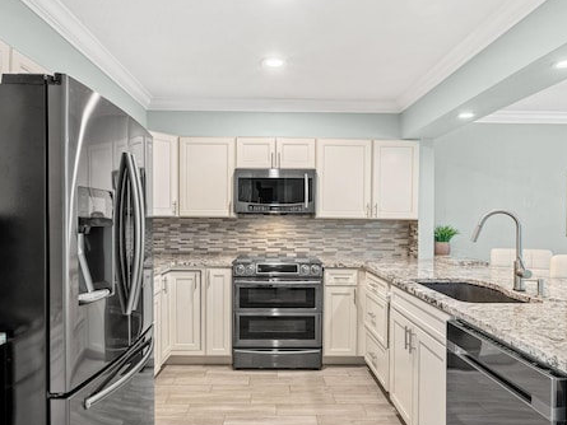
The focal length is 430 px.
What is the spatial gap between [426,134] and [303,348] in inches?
89.4

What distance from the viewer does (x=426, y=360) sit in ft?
7.17

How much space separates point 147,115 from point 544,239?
452 cm

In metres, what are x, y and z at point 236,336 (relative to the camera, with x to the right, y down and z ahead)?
(-0.42, 1.10, 3.76)

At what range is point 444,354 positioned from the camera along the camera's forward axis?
1947 mm

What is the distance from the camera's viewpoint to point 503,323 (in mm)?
1545

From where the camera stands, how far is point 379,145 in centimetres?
417

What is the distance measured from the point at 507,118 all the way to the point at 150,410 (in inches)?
179

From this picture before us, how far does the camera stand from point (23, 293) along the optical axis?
143cm

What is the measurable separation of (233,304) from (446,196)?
268 centimetres

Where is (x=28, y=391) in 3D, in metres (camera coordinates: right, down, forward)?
(-0.86, 0.60, 1.42)

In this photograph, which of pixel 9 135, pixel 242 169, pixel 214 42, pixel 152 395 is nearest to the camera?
pixel 9 135

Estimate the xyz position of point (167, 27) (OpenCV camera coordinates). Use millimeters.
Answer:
(-702, -1121, 2627)

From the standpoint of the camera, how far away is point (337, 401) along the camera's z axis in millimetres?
3087

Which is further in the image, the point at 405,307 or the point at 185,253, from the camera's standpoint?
the point at 185,253

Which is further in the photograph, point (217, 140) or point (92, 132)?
point (217, 140)

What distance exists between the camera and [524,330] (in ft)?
4.77

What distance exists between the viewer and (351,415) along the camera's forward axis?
285 cm

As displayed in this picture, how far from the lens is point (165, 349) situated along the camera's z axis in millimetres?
3610

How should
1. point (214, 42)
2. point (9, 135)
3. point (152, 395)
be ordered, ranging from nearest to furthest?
point (9, 135), point (152, 395), point (214, 42)

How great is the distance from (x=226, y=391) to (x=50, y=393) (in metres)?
2.03

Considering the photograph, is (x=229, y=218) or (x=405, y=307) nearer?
(x=405, y=307)

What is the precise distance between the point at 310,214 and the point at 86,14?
2438 mm
